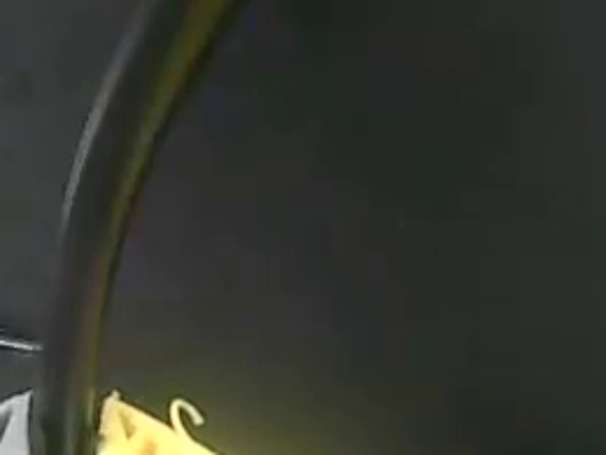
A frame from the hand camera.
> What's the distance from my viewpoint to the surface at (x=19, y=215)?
23.1 centimetres
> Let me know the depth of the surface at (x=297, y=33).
24.4 centimetres
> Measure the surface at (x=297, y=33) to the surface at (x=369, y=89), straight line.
2.1 centimetres
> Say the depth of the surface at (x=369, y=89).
24.5 centimetres
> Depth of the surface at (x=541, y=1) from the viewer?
25.4 centimetres
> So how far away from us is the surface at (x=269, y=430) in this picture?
23.4 centimetres
